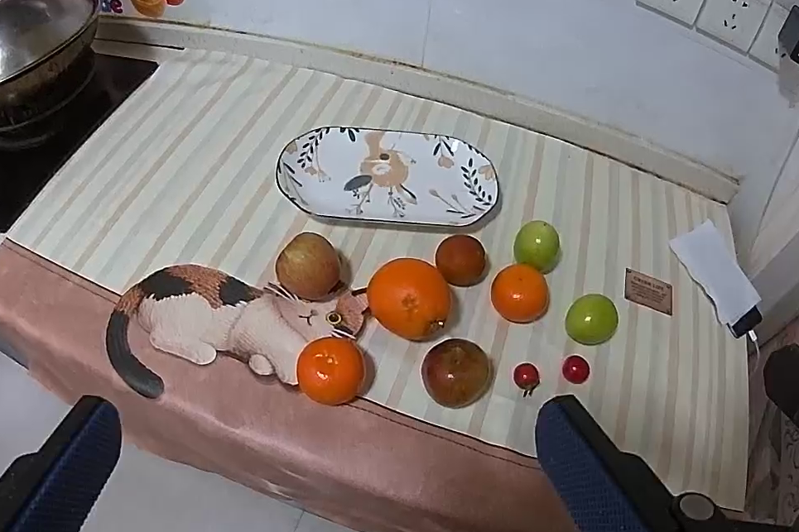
| distance camera to the apple @ (536, 243) | 21.0 inches |
| the floral plate @ (338, 172) estimated length | 11.1 inches |
| the brown rough fruit @ (305, 266) measured width | 2.7 inches |
| depth at the brown rough fruit @ (305, 266) | 20.2 inches |
| closer one (the small orange @ (517, 288), the floral plate @ (338, 172)) | The small orange |
| Euclidean distance the brown rough fruit @ (305, 266) to the floral plate @ (338, 172) | 7.3 inches |
